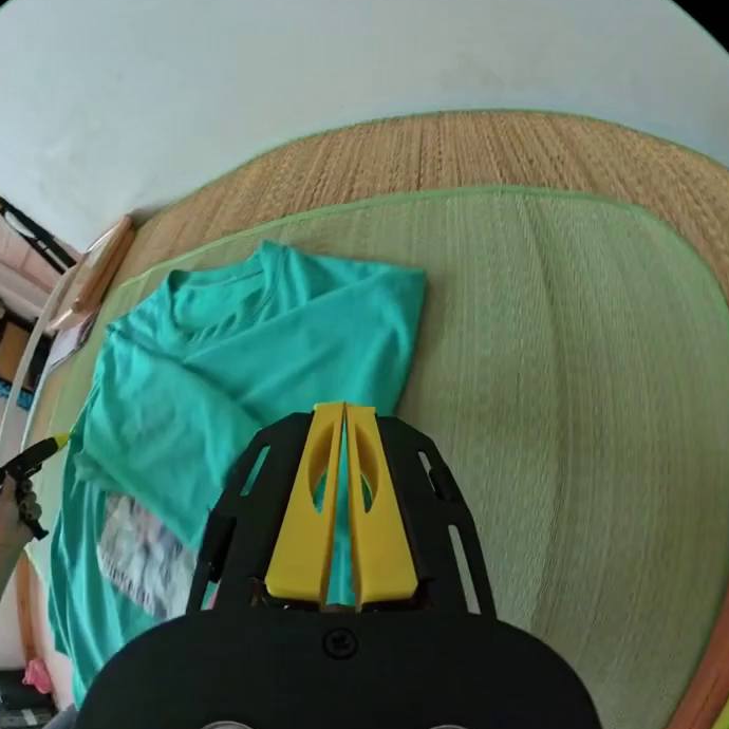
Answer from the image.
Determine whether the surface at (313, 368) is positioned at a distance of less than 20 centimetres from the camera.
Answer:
no
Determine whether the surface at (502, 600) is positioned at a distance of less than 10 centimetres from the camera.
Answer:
no
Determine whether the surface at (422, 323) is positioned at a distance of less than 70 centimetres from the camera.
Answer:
yes
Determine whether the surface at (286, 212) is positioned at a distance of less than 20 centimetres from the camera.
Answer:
no
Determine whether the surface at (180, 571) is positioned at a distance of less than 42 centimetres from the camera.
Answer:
yes
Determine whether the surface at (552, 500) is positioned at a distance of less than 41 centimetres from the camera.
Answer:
yes
